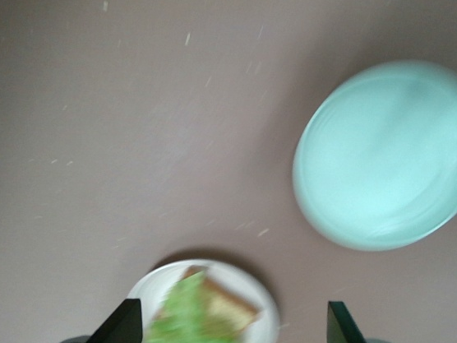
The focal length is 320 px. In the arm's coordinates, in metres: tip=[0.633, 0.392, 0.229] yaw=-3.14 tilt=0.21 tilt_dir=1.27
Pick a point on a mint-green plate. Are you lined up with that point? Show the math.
Mint-green plate: pixel (392, 155)
Spot straight below the gripper: (259, 181)
Gap right in the picture: about 0.151 m
Gap up in the picture: about 0.034 m
Picture right, in the arm's axes = (cos(yaw), sin(yaw)) = (cos(-3.14), sin(-3.14)) = (-1.000, -0.002)
Picture up, in the arm's axes = (-sin(yaw), cos(yaw)) = (0.002, -1.000)
Move = gap right * picture right + gap up * picture up = 0.151 * (-1.000, -0.002) + 0.034 * (0.002, -1.000) = (-0.151, -0.034) m
New position = tip + move = (0.633, 0.392) + (-0.151, -0.034) = (0.482, 0.358) m
Distance to move = sqrt((-0.151)^2 + (-0.034)^2) = 0.155 m
Lined up (within 0.02 m)? 0.155 >= 0.02, so no
